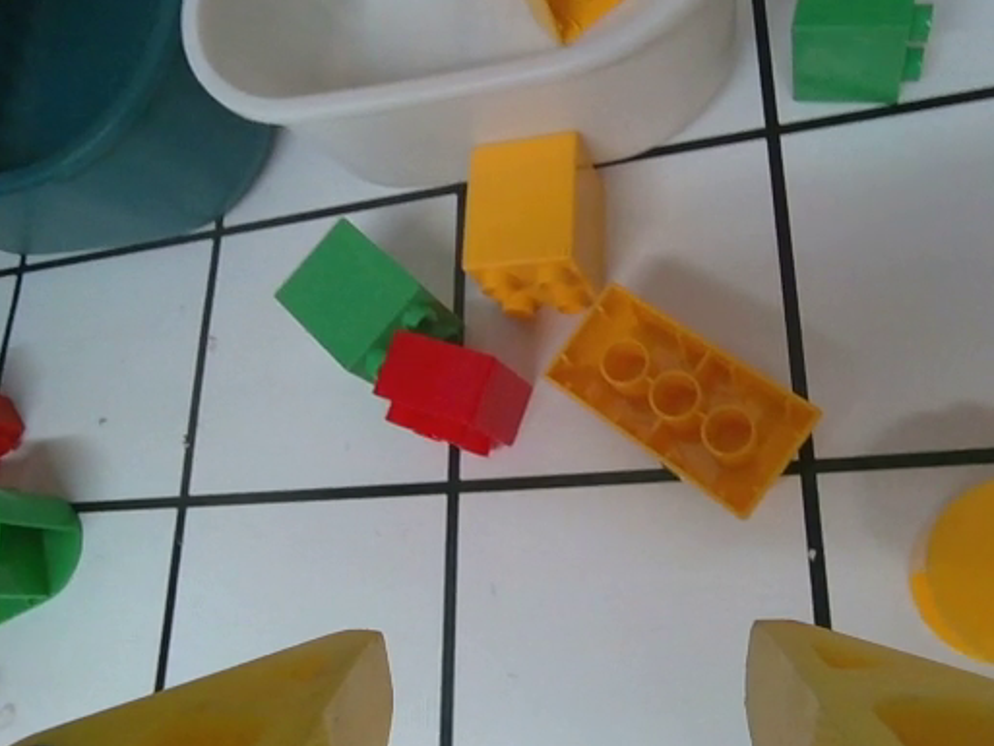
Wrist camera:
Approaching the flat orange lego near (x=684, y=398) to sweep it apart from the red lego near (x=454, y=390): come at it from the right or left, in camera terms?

Left

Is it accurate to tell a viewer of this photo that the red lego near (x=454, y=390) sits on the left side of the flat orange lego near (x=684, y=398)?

Yes

